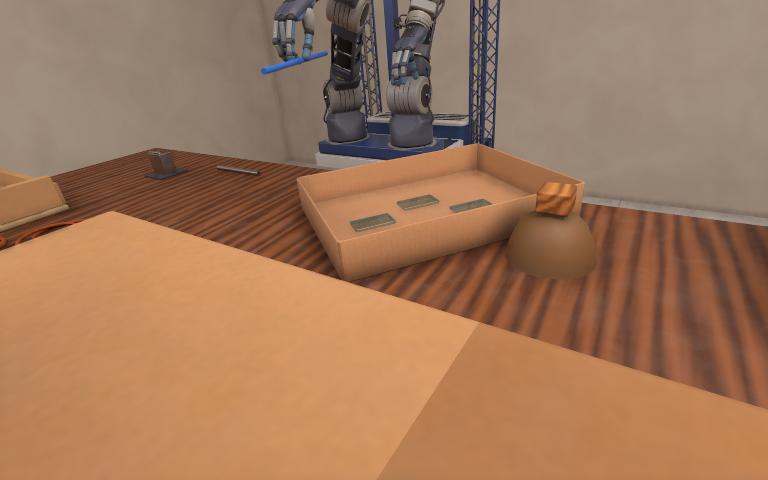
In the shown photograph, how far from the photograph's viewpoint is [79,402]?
0.187 metres

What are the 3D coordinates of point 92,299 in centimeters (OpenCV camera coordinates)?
(-19.0, 3.9, 26.5)

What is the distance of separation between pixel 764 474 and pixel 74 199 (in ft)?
4.989

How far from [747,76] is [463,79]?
1.553m

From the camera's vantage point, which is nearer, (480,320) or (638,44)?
(480,320)

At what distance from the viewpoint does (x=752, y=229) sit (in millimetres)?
733

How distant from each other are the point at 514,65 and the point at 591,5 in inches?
20.26

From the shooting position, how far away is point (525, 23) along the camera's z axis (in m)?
2.526

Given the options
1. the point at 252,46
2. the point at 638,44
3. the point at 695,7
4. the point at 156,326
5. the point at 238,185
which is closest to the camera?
the point at 156,326

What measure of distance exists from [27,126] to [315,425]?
3138 millimetres

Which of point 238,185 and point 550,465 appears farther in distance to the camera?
point 238,185

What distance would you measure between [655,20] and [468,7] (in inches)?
42.48

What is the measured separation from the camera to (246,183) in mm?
1217

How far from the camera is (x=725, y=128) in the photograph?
222.1 cm

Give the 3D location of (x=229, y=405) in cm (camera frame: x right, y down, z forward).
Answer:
(-6.8, 7.2, 17.8)

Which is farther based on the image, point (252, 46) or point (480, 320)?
point (252, 46)

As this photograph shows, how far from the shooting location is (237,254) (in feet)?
1.001

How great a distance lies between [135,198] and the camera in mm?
1177

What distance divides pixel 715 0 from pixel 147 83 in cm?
345.9

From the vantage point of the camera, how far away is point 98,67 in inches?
104.01

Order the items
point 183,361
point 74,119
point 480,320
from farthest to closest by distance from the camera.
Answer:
point 74,119
point 480,320
point 183,361

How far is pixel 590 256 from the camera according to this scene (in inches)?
25.59

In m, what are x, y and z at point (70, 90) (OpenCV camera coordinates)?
(-1.957, -0.933, 2.541)
